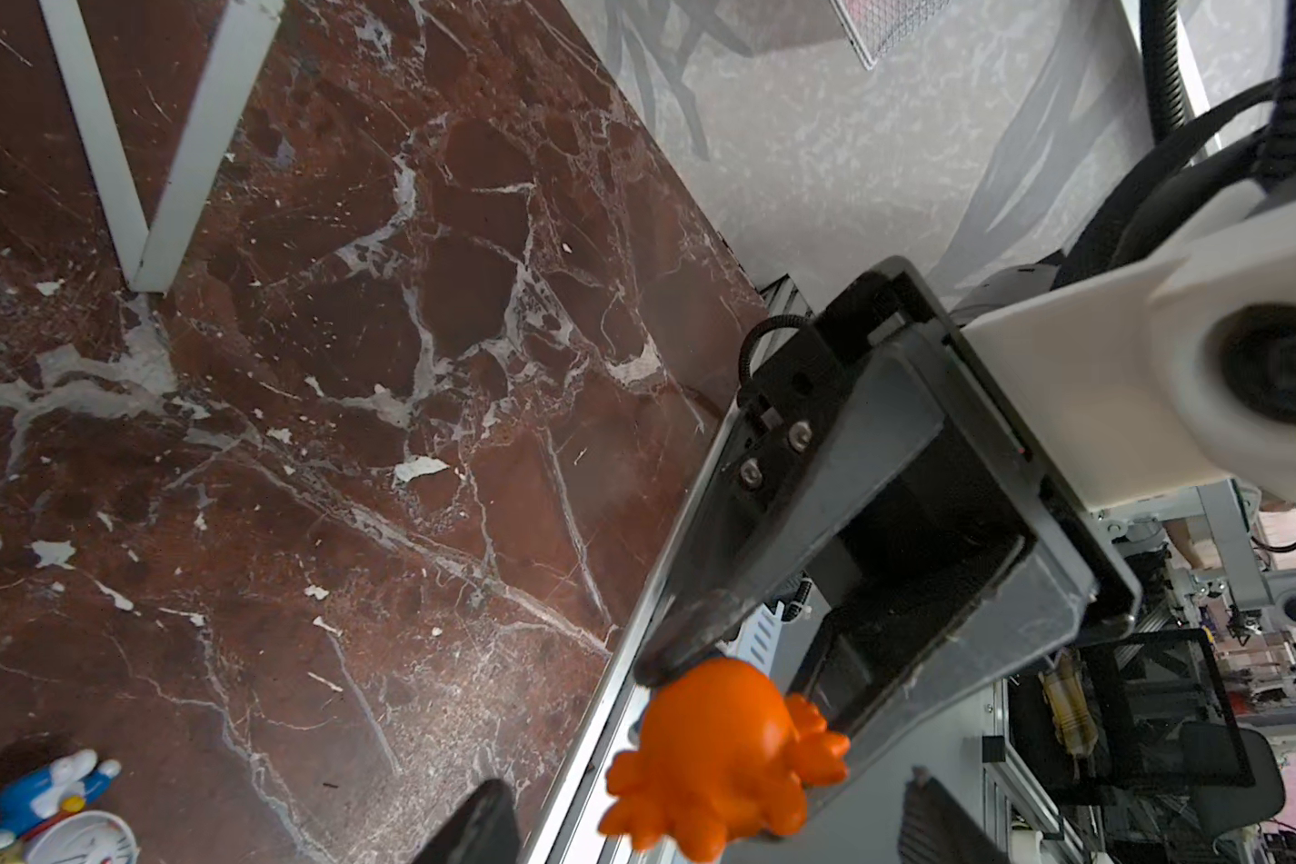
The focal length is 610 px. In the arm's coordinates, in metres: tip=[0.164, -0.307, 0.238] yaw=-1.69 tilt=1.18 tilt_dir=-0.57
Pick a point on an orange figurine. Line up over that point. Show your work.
Orange figurine: at (722, 769)
Going straight down, the gripper lands at: (704, 815)
Error right in the image ≈ 0.001 m
Error up in the image ≈ 0.006 m
Image right, in the arm's axes = (cos(yaw), sin(yaw)) = (cos(-1.69), sin(-1.69)) = (-0.119, -0.993)
Image up, in the arm's axes = (-sin(yaw), cos(yaw)) = (0.993, -0.119)
Move = error right × image right + error up × image up = 0.001 × (-0.119, -0.993) + 0.006 × (0.993, -0.119) = (0.006, -0.002) m
Goal = tip + move = (0.164, -0.307) + (0.006, -0.002) = (0.170, -0.309) m
Distance to move = √(0.006² + (-0.002)²) = 0.006 m
Already lined up (within 0.02 m)? 0.006 < 0.02, so yes
